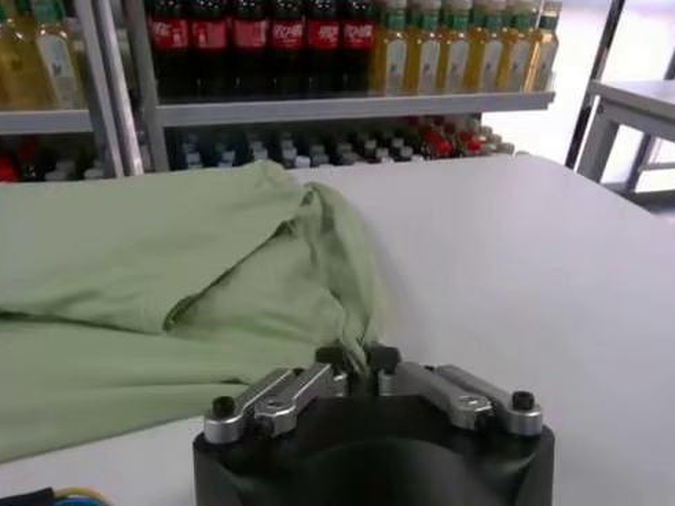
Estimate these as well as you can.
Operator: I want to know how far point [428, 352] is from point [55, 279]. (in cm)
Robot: Close to 21.5 cm.
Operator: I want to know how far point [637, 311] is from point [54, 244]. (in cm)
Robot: Close to 37.1 cm.
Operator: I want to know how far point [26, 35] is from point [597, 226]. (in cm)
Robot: Close to 90.4 cm.
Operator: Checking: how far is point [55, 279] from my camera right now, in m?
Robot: Its depth is about 0.265 m.
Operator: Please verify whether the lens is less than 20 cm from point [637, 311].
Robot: no
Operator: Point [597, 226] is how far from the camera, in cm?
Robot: Maybe 35.5 cm.
